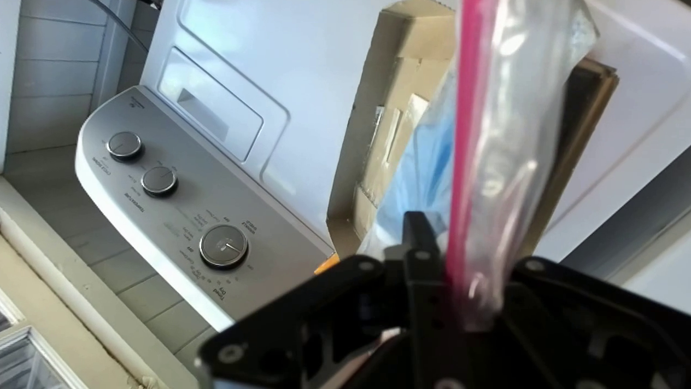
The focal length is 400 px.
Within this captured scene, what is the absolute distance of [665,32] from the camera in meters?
0.405

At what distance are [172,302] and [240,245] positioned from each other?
328 mm

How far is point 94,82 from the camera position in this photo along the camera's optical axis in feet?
2.914

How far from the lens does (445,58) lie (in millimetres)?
331

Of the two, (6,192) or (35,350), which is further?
(6,192)

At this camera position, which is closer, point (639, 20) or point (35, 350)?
point (639, 20)

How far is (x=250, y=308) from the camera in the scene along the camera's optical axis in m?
0.568

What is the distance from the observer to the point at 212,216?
0.624 meters

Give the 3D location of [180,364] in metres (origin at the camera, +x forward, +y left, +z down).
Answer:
(0.711, 0.291, 0.300)

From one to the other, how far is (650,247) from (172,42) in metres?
0.769

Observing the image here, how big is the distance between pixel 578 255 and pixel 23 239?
928mm

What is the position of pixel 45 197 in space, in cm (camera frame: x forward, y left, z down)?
(84.2, 62.8, 0.6)

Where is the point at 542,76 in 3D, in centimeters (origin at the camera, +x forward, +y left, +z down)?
(10.7, -5.3, -3.2)

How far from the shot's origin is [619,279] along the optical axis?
49.8cm

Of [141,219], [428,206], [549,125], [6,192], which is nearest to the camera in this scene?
[549,125]

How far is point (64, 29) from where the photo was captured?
762 mm

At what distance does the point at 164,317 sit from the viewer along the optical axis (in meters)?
0.794

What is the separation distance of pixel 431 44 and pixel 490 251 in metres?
0.275

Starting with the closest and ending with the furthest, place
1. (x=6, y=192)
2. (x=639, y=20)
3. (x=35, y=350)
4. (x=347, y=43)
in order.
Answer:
(x=639, y=20), (x=347, y=43), (x=35, y=350), (x=6, y=192)

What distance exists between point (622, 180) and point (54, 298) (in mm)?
904

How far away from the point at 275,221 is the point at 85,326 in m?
0.400

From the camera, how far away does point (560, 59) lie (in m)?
0.107

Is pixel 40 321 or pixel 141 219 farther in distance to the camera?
pixel 40 321
